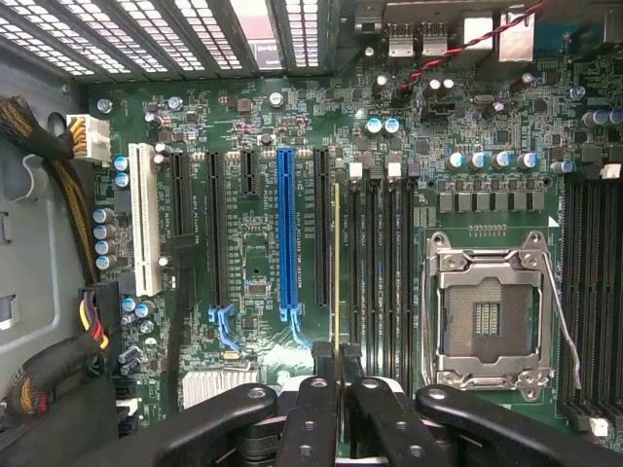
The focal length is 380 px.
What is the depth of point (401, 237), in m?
0.222
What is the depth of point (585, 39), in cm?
20.2
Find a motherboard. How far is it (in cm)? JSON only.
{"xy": [442, 237], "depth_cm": 22.3}
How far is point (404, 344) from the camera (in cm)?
22.6
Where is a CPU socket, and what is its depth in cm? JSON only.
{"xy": [488, 304], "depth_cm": 22.4}
